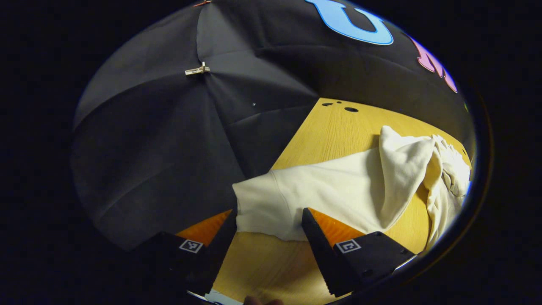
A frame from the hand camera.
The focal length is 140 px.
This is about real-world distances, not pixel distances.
(1) Quick check: how far is point <156, 148> from point <377, 192>? Don't use digits.
Solution: Five hundred sixty-four millimetres
(2) Checking: how far is point <209, 89> from my camera right now? Don't use digits.
Solution: Four hundred seven millimetres
(3) For this image, determine the depth of point <226, 101>. Don't use digits.
Solution: Four hundred fifty-six millimetres
(4) Quick one: point <201, 240> or point <156, 148>, which is farther out from the camera?
Solution: Point <156, 148>
